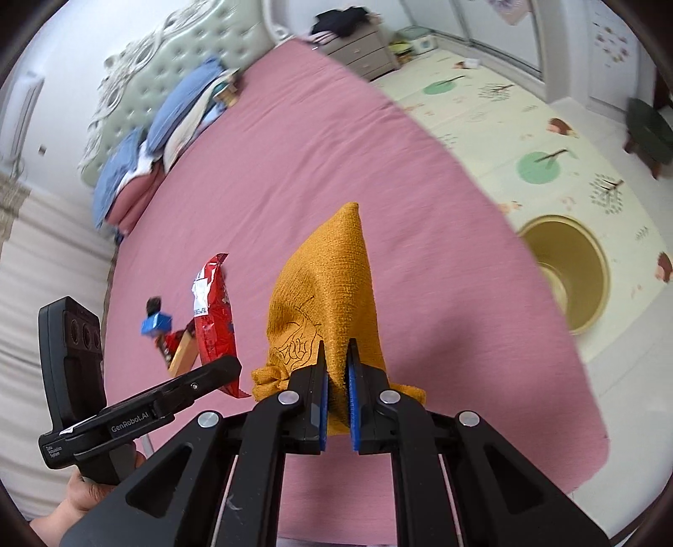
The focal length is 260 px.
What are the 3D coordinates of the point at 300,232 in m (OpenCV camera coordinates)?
(-0.061, -0.088, 0.441)

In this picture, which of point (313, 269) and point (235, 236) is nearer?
point (313, 269)

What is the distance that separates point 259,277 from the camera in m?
0.461

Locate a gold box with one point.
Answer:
(185, 358)

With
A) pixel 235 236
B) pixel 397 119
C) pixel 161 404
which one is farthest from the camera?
pixel 235 236

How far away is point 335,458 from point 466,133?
4.000 ft

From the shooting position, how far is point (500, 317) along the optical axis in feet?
0.804

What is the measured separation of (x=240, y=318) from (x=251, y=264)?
0.108 metres

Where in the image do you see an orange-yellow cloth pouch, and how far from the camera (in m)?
(328,295), 0.103 m

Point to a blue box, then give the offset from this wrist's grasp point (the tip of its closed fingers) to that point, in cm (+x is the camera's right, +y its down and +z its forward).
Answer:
(156,324), offset (-48.6, 7.6, 44.4)

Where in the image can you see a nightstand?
[358, 46]

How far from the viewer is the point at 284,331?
14.0cm

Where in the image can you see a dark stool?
(648, 131)

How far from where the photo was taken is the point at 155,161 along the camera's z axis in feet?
3.854

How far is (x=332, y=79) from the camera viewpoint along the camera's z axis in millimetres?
606

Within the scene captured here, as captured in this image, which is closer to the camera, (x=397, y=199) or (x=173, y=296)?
(x=397, y=199)

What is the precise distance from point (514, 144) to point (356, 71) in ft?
3.595

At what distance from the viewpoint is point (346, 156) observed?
1.472 ft

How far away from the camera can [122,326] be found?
94.0 cm

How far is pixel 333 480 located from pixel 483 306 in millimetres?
294

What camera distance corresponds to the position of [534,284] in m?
0.236

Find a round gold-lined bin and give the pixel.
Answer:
[568, 278]

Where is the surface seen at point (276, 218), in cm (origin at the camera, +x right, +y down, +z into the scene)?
(-11.4, -12.6, 48.7)
